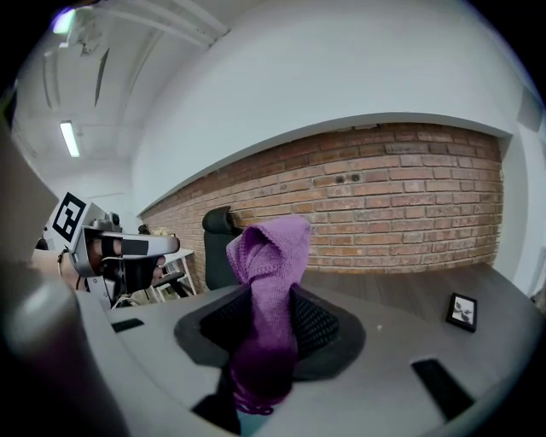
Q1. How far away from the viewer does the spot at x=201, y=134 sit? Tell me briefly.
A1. Estimated at 71.1 cm.

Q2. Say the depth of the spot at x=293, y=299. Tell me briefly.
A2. Depth: 8.6 cm.

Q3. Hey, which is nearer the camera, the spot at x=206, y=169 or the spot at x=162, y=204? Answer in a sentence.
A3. That would be the spot at x=206, y=169.

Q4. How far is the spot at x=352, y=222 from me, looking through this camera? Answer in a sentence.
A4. It's 54.7 cm away.

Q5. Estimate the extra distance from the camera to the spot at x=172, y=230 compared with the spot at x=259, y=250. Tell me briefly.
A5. Close to 136.5 cm.

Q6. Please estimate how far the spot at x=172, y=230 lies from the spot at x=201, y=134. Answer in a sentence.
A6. They're about 134.7 cm apart.

